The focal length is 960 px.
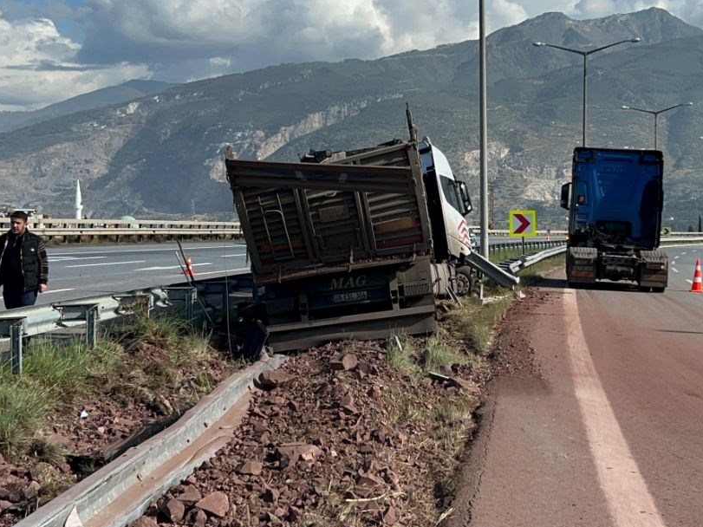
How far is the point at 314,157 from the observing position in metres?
14.1

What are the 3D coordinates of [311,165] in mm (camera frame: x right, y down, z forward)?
(-451, -1123, 11130)

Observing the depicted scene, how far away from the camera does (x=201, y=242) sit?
1949 inches

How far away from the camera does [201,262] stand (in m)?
29.3

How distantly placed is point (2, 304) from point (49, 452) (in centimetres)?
989

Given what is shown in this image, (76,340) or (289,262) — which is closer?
(76,340)

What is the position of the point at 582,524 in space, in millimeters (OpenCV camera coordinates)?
(1337, 1510, 5473)

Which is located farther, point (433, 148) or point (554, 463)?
point (433, 148)

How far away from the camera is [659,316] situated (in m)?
17.6

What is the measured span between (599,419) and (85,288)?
42.2 ft

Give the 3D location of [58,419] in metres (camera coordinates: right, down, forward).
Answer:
(-2.21, 1.18, 7.45)

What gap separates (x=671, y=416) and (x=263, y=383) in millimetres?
3727

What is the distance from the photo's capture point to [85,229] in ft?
145

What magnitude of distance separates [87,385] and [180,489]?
9.37 ft

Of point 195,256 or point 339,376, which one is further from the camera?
point 195,256

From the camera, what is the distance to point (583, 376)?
34.8 feet

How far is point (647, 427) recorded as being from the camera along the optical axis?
8053 millimetres

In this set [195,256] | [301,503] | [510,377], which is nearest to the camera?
[301,503]

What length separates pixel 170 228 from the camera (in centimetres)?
5056

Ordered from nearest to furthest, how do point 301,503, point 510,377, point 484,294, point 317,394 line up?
point 301,503 < point 317,394 < point 510,377 < point 484,294

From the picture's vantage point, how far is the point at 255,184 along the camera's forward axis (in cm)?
1121

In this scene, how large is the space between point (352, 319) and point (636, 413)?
4.07 meters

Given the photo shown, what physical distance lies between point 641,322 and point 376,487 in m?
11.5
